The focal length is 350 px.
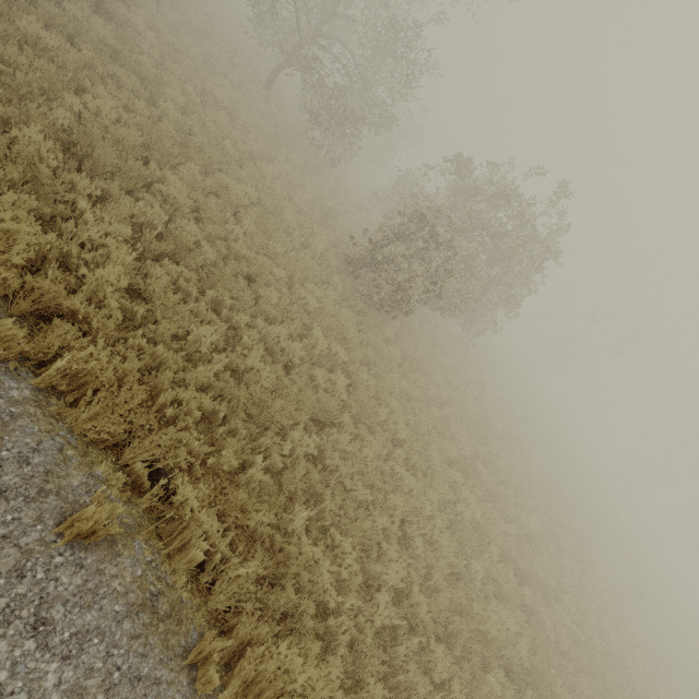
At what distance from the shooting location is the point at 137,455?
4047mm

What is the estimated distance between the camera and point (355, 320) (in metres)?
10.2

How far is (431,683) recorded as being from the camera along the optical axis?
5.54 meters

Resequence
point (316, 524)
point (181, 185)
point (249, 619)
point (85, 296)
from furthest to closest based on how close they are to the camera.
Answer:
point (181, 185)
point (316, 524)
point (85, 296)
point (249, 619)

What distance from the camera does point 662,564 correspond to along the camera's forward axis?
92.5ft

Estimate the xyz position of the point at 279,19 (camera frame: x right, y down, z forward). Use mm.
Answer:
(-4211, -19748, 20891)

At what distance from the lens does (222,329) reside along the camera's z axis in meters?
6.05

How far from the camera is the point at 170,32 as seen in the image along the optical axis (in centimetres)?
1386

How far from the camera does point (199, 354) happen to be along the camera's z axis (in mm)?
5797

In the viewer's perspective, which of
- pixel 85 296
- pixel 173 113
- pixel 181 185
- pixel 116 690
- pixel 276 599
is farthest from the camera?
pixel 173 113

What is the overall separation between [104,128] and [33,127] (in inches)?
90.3

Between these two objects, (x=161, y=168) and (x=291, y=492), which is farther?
(x=161, y=168)

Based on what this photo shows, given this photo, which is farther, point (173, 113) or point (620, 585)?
point (620, 585)

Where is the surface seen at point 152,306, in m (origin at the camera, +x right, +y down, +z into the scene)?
(-3.12, -0.68, 5.54)

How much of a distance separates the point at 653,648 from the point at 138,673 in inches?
759

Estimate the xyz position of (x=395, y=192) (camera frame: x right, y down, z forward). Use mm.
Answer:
(3117, -10524, 23469)

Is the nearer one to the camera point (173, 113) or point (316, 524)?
point (316, 524)

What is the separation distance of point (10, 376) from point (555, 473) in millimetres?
22646

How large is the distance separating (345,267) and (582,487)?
68.6 feet

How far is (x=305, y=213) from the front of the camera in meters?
13.4

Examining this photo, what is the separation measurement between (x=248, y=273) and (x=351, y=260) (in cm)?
572

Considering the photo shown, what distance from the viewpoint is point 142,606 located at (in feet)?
10.2
